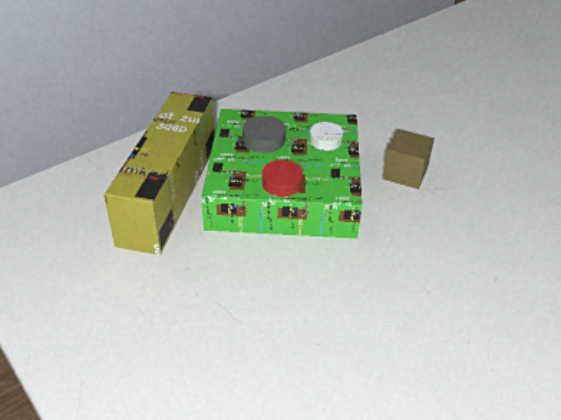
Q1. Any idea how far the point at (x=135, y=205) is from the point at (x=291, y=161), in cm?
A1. roughly 15.6 cm

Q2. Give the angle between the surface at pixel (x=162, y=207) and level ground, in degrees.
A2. roughly 90 degrees

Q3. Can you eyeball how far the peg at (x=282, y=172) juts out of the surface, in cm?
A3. roughly 1.3 cm

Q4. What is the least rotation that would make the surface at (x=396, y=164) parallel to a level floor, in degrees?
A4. roughly 90 degrees

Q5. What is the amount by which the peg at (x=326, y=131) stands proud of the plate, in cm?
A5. roughly 1.1 cm

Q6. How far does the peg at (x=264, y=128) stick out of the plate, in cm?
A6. roughly 1.4 cm

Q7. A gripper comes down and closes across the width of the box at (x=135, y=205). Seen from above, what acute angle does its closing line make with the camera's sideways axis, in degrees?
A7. roughly 12 degrees

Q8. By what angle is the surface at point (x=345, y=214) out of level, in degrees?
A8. roughly 90 degrees

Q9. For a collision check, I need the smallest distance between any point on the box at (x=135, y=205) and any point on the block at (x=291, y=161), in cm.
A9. roughly 0.6 cm

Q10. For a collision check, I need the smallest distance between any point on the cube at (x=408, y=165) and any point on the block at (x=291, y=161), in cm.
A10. roughly 2.8 cm

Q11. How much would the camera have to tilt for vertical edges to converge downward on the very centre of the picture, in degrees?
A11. roughly 47 degrees

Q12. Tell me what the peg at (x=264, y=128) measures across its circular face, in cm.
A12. roughly 4.2 cm

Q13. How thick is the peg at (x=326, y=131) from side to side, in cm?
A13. roughly 3.2 cm

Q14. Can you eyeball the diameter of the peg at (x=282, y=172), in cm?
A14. roughly 3.7 cm

